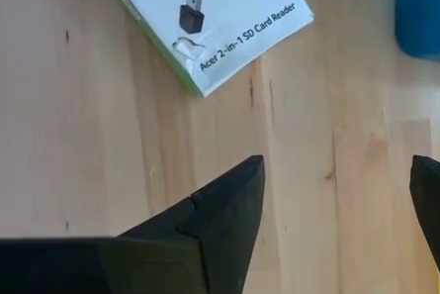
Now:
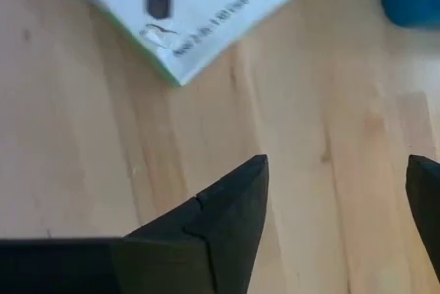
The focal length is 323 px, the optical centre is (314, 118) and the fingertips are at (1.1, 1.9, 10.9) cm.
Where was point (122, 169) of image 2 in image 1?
[140, 170]
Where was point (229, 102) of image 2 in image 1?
[246, 115]
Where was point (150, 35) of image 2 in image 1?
[181, 47]
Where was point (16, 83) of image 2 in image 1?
[53, 83]
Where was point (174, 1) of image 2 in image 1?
[204, 18]
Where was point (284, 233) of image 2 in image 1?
[284, 244]
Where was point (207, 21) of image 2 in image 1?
[234, 38]
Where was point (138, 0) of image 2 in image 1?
[176, 15]
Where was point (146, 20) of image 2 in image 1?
[179, 33]
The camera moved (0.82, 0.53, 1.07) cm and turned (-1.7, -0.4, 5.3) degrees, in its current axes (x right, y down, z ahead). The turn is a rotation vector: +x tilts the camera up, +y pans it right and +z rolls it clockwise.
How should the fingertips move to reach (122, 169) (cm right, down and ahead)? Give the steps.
Same point in image 1: (140, 170)
Lens distortion: small
Corrected for the turn = (140, 170) rotated by (1.7, 0.4, -5.3) degrees = (149, 176)
Disparity in x = 149 − 122 = 27 px
Pixels from centre = 149 − 314 = -165 px
Depth = (focal length × move right − pixels from centre × move ahead) ÷ disparity = (323 × 0.82 − (-165) × 1.07) ÷ 27 = (264.86 − (-176.55)) ÷ 27 = 441.41 ÷ 27 = 16.3 cm
Right of the camera ≈ -9.8 cm
Down from the camera ≈ 2.6 cm
From the fingertips = (right, down, depth) − fingertips = (-9.8, 2.6, 16.3) − (1.1, 1.9, 10.9) = (-10.9, 0.7, 5.4) cm
Between the fingers? no
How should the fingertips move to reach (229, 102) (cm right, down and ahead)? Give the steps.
Same point in image 1: (246, 115)
Lens distortion: small
Corrected for the turn = (246, 115) rotated by (1.7, 0.4, -5.3) degrees = (248, 112)
Disparity in x = 248 − 229 = 19 px
Pixels from centre = 248 − 314 = -66 px
Depth = (focal length × move right − pixels from centre × move ahead) ÷ disparity = (323 × 0.82 − (-66) × 1.07) ÷ 19 = (264.86 − (-70.62)) ÷ 19 = 335.48 ÷ 19 = 17.7 cm
Right of the camera = (x − centre x) × depth ÷ focal length = (229 − 314) × 17.7 ÷ 323 = -4.7 cm
Down from the camera = (y − centre y) × depth ÷ focal length = (102 − 118) × 17.7 ÷ 323 = -0.9 cm
From the fingertips = (right, down, depth) − fingertips = (-4.7, -0.9, 17.7) − (1.1, 1.9, 10.9) = (-5.8, -2.8, 6.8) cm
Between the fingers? no
